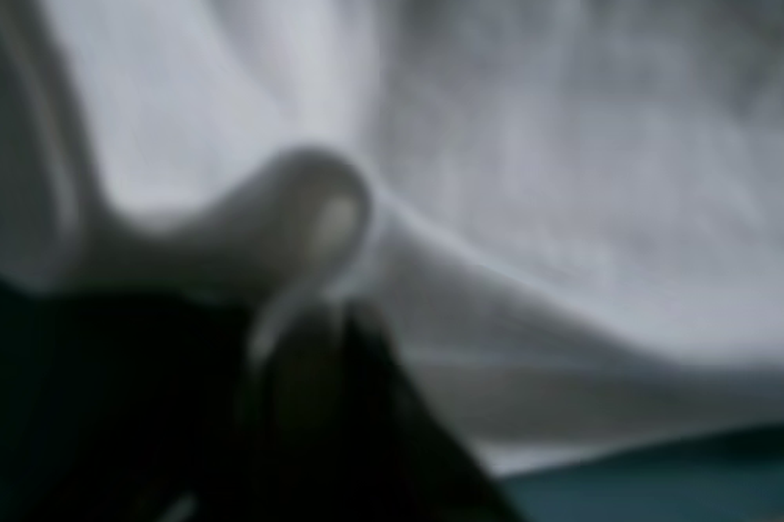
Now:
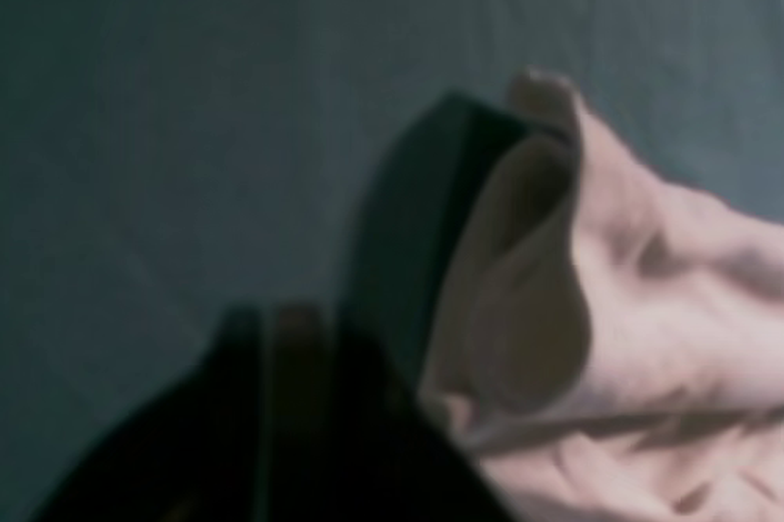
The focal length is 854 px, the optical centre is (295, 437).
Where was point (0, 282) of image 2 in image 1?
out of view
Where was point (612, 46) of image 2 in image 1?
out of view
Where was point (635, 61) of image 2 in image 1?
out of view
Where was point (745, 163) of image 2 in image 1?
out of view
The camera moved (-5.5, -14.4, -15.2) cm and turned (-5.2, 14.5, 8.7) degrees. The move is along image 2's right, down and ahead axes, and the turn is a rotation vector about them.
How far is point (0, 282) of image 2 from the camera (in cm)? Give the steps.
Same point in image 1: out of view, so can't triangulate
Estimated depth ≈ 15.0 cm
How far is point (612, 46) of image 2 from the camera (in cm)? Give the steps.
Same point in image 1: out of view, so can't triangulate
Estimated depth ≈ 27.1 cm
